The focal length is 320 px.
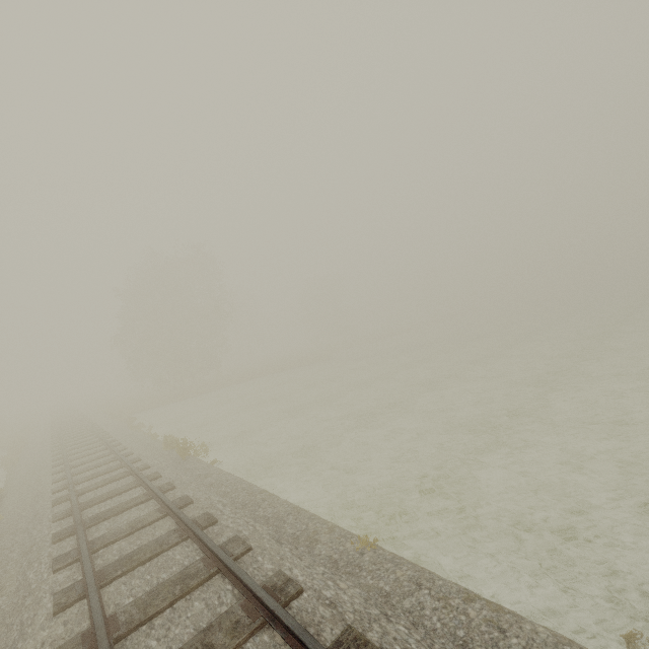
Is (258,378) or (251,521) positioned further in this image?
(258,378)

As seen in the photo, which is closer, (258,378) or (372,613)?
(372,613)

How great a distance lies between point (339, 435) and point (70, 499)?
9.00 m

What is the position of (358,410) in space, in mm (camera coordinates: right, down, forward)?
(1773, 4473, 16938)

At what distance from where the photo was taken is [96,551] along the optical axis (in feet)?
20.3

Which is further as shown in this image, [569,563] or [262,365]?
[262,365]

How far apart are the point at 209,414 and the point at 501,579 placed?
21738mm

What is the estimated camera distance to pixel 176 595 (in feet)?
14.8

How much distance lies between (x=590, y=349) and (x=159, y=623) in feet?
73.5

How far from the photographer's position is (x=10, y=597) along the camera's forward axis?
5602mm

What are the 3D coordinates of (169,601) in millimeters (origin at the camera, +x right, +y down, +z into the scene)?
(-2107, 3779, 4422)

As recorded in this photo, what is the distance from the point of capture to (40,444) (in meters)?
20.5

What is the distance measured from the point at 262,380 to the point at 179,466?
945 inches

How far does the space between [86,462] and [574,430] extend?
56.9 feet

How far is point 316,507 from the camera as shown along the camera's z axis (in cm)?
852

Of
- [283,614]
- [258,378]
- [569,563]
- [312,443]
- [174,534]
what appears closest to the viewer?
[283,614]

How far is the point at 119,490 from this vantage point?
29.6 ft

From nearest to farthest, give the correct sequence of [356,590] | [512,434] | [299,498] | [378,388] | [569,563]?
[356,590]
[569,563]
[299,498]
[512,434]
[378,388]

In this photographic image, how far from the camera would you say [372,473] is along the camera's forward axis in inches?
384
